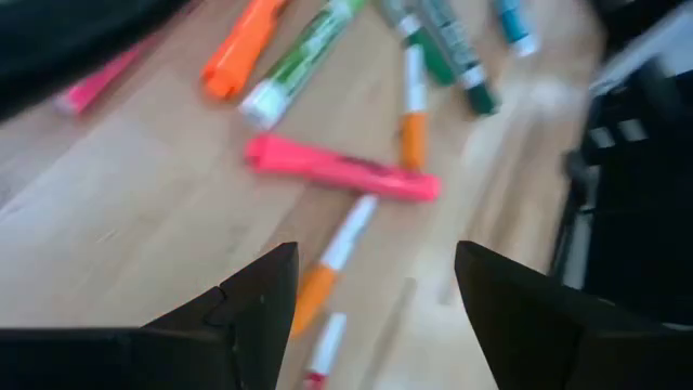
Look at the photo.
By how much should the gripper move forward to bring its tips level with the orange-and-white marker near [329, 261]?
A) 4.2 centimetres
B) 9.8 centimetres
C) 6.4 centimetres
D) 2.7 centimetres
C
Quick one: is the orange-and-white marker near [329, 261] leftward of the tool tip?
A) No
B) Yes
B
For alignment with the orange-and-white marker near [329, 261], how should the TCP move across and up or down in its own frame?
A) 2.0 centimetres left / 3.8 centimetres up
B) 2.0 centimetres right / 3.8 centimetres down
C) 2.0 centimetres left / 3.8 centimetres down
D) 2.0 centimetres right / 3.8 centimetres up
C
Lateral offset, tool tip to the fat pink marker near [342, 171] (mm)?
14 millimetres left
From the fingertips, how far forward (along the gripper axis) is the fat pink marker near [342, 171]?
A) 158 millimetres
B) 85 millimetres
B
